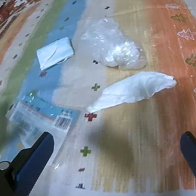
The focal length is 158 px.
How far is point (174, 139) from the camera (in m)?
0.20
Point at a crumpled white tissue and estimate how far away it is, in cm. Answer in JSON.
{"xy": [136, 91], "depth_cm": 22.8}
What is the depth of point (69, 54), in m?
0.34
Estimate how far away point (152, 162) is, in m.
0.18
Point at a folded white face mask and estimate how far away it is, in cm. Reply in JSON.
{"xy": [55, 52], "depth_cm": 34.9}
